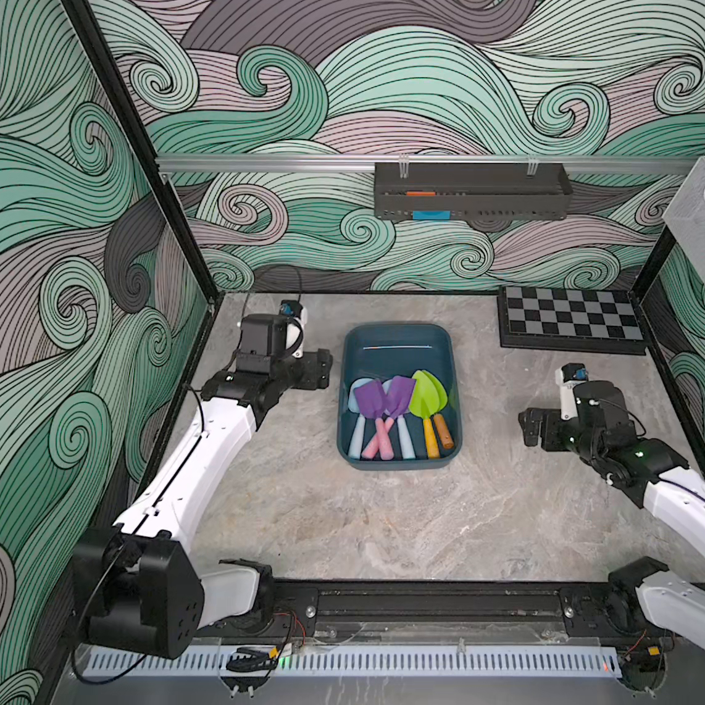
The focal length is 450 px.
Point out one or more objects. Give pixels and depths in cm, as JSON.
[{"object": "green shovel wooden handle", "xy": [439, 386], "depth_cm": 102.2}, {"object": "black folding chessboard", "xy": [592, 319], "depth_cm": 112.5}]
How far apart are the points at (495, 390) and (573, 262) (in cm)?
43.5
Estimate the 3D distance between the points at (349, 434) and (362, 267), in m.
0.47
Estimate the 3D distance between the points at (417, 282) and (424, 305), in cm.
8.8
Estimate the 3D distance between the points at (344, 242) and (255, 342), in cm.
59.8
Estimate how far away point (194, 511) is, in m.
0.45
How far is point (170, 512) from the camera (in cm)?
43.0
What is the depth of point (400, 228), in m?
1.13
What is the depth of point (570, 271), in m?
1.24
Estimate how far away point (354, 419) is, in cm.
96.6
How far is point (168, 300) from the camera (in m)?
1.07
